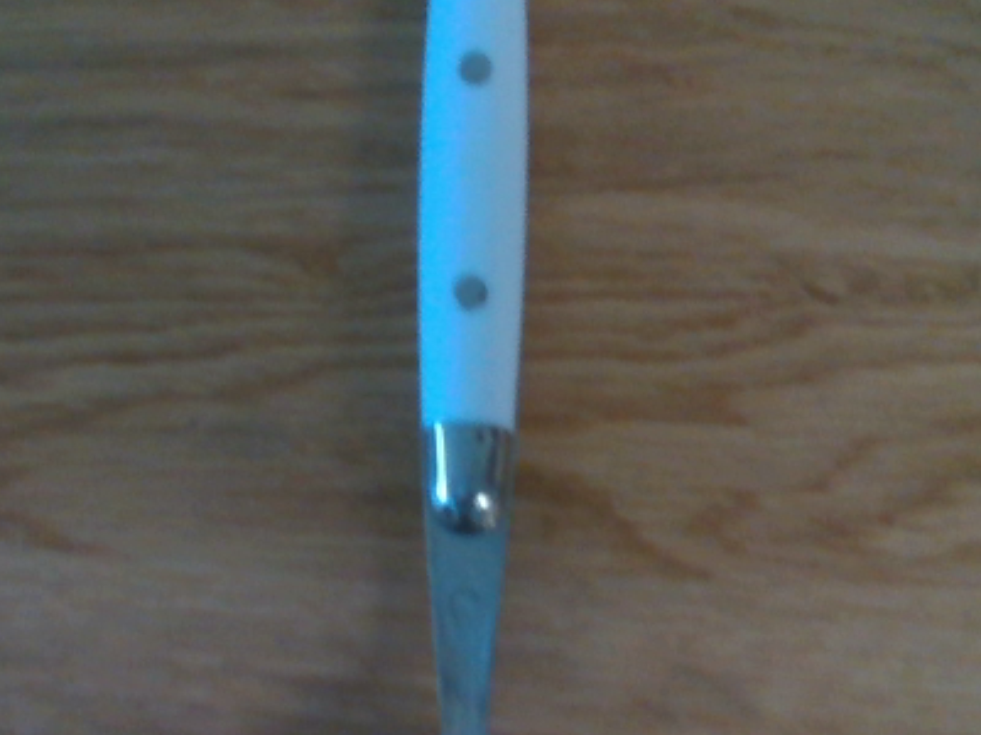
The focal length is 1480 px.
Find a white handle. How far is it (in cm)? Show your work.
Position in the image: (474, 47)
Opposite edges: (419, 189), (525, 191)
Span in pixels = √((525 − 419)² + (191 − 189)²) = 106 px
True span ≈ 1.5 cm
Depth = focal length × true span ÷ span in pixels = 1480 × 1.5 ÷ 106 = 20.9 cm
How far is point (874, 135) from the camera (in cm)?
23.3
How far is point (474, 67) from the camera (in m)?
0.220
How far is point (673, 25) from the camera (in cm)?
23.8
